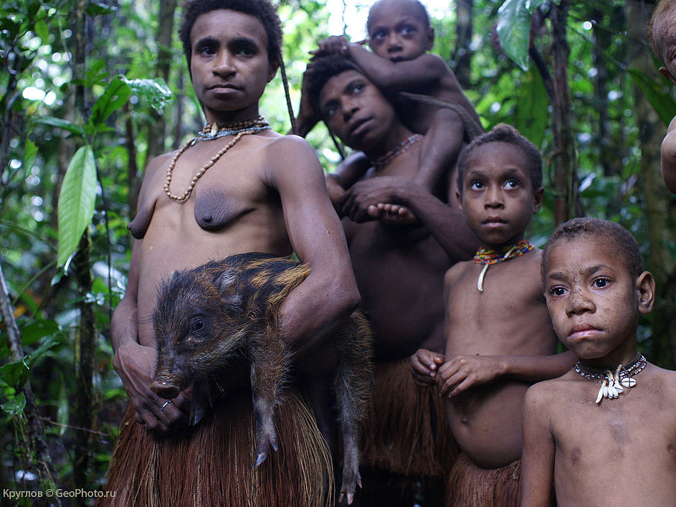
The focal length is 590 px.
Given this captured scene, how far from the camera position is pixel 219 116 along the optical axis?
203cm

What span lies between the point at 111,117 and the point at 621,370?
462 cm

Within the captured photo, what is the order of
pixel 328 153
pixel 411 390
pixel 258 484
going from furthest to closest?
1. pixel 328 153
2. pixel 411 390
3. pixel 258 484

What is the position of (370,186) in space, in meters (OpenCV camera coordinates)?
(0.12, -0.25, 2.19)

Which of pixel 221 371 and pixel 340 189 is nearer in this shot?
pixel 221 371

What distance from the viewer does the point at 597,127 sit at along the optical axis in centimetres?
571

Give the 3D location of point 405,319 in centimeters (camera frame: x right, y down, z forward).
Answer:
(25, 25, 223)

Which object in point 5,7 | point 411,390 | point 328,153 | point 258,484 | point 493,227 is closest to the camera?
point 258,484

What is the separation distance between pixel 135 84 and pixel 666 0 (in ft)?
5.96

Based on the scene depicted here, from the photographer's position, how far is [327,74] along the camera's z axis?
245 centimetres

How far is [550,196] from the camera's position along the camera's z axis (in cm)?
317

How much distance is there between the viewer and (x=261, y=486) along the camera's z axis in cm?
159

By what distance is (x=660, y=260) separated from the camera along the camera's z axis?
2986mm

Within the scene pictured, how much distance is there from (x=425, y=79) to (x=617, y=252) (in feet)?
4.23

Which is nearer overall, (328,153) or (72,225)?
(72,225)

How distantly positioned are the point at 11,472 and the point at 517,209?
3.24 m

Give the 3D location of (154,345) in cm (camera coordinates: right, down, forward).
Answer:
(-55, 28, 176)

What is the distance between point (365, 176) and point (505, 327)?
1.08 meters

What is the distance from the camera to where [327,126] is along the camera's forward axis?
259cm

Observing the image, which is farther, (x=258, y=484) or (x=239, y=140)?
(x=239, y=140)

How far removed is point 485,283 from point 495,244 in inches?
5.7

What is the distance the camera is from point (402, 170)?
2.44m

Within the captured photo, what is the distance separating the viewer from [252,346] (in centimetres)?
153
